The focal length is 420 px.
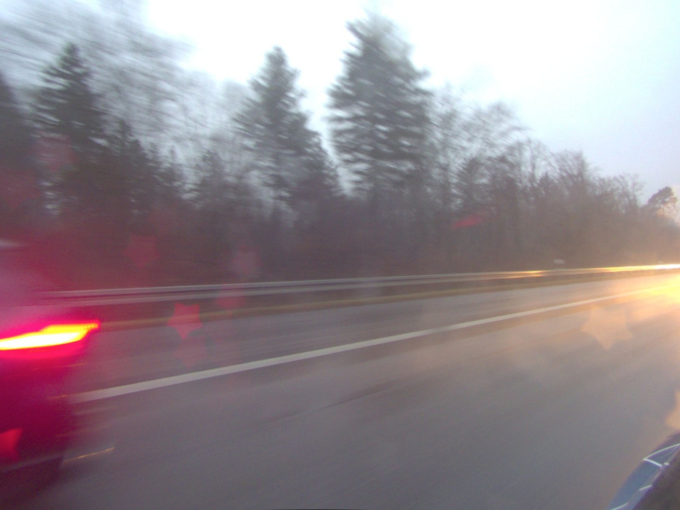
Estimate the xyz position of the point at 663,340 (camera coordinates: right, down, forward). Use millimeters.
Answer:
(5702, 1449, 7768)

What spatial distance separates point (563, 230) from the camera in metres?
43.0

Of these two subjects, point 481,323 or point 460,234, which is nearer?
point 481,323

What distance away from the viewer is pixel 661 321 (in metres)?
9.87

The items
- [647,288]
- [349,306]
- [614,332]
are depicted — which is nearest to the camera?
[614,332]

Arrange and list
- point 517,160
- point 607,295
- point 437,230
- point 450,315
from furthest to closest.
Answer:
point 437,230
point 517,160
point 607,295
point 450,315

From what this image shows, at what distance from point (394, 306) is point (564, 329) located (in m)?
4.67

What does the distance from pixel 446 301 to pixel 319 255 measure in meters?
10.3

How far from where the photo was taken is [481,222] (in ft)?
171

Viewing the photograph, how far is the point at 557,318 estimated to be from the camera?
10.1 metres

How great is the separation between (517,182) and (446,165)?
25.4 ft

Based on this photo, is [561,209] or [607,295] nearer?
[607,295]

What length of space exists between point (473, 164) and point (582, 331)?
34.3m

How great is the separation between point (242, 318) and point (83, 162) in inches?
498

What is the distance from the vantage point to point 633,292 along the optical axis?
17.7 meters

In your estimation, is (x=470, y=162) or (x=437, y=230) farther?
(x=437, y=230)

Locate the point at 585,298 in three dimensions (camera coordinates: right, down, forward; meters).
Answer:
(8.66, 1.48, 15.44)

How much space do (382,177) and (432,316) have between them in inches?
1169

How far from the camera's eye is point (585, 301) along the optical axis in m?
13.9

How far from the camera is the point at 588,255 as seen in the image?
1621 inches

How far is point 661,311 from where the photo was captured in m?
11.5

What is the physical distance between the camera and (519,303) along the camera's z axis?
43.4ft

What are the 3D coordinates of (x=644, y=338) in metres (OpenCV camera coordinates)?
(5.48, 1.44, 7.91)
